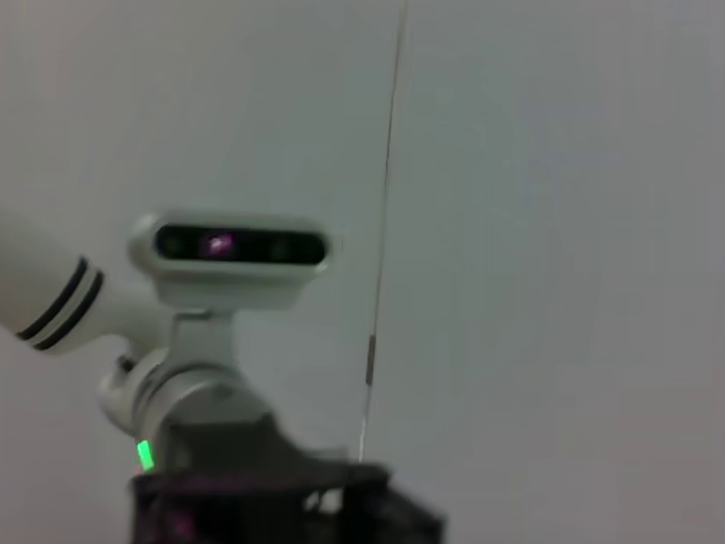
**Give the depth of pixel <651, 381> relative to the camera.
[1] 39.3 inches [2] 27.4 inches**
2

**What's the depth of pixel <721, 465> in this frame?
[1] 27.8 inches [2] 15.9 inches [3] 48.4 inches**
1

**Say the depth of pixel <9, 381>.
[1] 11.6 inches [2] 24.8 inches**
2

**Let me know the depth of pixel <346, 259>.
[1] 25.9 inches [2] 18.2 inches**
1

**How far is pixel <190, 181> from where the picture was taken?
[1] 25.1 inches [2] 11.6 inches**
1

**how far between pixel <346, 259> and pixel <651, 381>
[1] 5.2 inches [2] 10.3 inches**
2

**Find the real distance, not the image one, between pixel <541, 38> and pixel <9, 381>.
[1] 26.0 inches [2] 13.2 inches [3] 36.5 inches [4] 18.5 inches**
4

**distance from camera to pixel <541, 38>?
[1] 49.8 inches [2] 26.3 inches**
2

